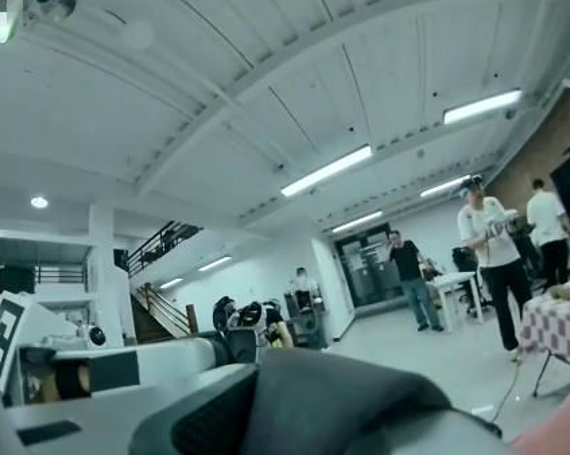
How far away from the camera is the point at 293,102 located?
6.489 feet

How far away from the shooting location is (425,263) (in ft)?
10.14

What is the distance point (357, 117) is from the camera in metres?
2.35

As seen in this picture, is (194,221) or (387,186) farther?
(387,186)

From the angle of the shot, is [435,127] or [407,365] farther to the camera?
[435,127]

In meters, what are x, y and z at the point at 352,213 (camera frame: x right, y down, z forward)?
(1.665, -0.374, 5.010)

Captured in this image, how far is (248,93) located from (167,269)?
494.2 cm

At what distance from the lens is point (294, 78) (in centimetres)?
172.0

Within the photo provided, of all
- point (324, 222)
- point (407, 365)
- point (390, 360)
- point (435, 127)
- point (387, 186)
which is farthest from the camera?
point (324, 222)

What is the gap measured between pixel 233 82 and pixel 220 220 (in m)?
2.36

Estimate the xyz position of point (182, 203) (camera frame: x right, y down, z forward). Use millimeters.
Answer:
(-1540, -397, 2897)

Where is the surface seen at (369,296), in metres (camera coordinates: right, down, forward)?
(2.454, 1.905, 5.381)

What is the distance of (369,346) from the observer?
115.76 inches

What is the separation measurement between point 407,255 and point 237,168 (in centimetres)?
301.1

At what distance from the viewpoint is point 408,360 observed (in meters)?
1.99

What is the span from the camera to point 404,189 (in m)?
4.54

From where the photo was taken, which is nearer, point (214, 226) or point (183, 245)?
point (214, 226)

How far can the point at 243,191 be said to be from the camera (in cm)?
323.7

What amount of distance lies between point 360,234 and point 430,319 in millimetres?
3188

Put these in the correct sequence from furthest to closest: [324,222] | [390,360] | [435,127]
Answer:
1. [324,222]
2. [435,127]
3. [390,360]

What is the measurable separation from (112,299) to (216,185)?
200.0 cm

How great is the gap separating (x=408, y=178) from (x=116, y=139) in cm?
506.7

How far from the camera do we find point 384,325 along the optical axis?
395.0cm
